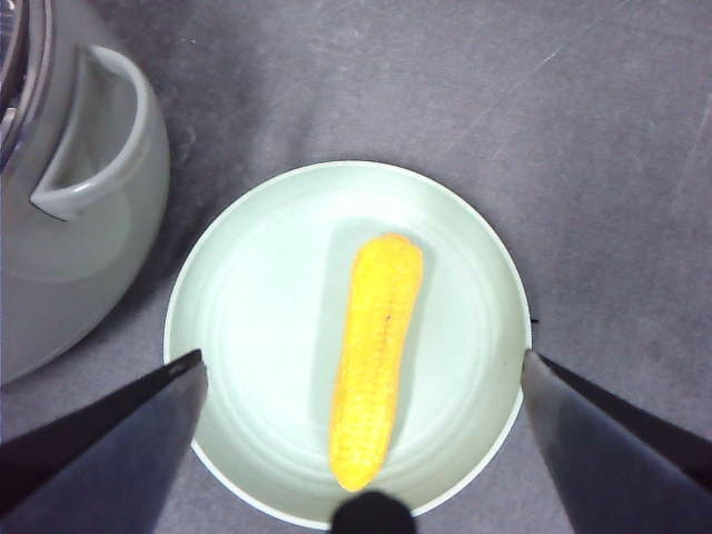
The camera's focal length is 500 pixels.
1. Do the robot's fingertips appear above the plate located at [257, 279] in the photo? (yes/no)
No.
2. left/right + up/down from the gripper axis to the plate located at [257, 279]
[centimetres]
Move 6 centimetres left and 5 centimetres down.
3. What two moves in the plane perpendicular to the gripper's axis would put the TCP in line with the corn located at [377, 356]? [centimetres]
Shift 1 centimetre right and 6 centimetres down.
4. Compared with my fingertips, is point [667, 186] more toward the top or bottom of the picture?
Point [667, 186] is closer to the top edge than the fingertips.
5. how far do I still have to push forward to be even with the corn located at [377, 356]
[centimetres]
11 centimetres ahead.
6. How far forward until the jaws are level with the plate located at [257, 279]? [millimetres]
165 millimetres forward.
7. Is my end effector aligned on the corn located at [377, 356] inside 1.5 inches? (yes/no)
no
